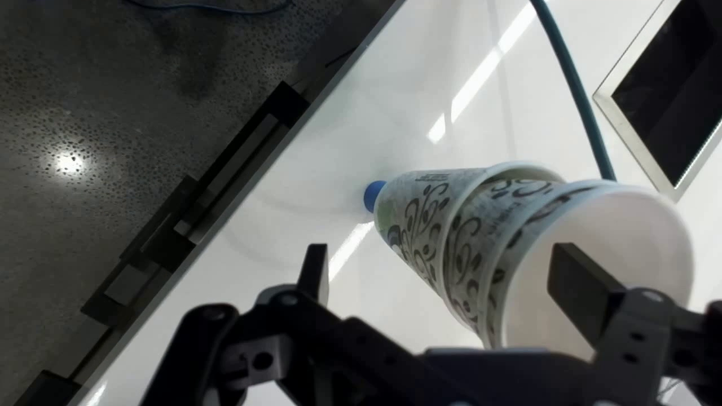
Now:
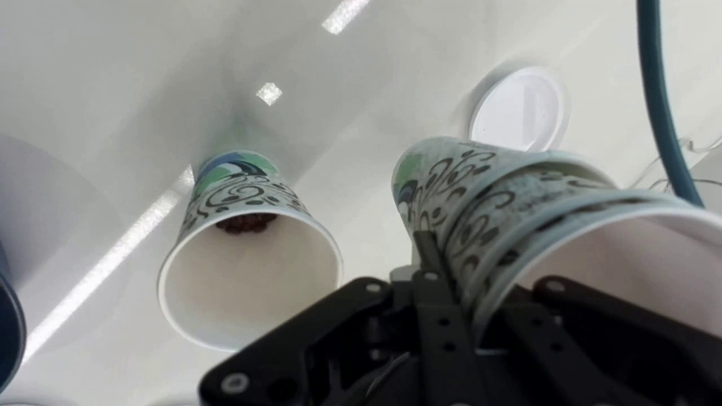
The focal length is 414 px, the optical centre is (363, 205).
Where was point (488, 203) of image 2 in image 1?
moved
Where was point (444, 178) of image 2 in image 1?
moved
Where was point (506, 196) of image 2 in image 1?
moved
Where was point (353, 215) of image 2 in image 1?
out of view
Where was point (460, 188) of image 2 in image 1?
moved
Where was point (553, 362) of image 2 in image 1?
on the gripper
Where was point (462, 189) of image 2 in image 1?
moved
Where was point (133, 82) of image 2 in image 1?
hidden
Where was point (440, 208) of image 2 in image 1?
moved
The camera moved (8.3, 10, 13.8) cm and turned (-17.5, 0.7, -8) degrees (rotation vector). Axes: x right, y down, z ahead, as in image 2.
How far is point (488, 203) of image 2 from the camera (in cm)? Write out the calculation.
Same point in image 1: it moved, so can't triangulate
Estimated depth ≈ 13.6 cm
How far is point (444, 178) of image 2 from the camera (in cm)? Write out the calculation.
Same point in image 1: it moved, so can't triangulate
Estimated depth ≈ 17.0 cm
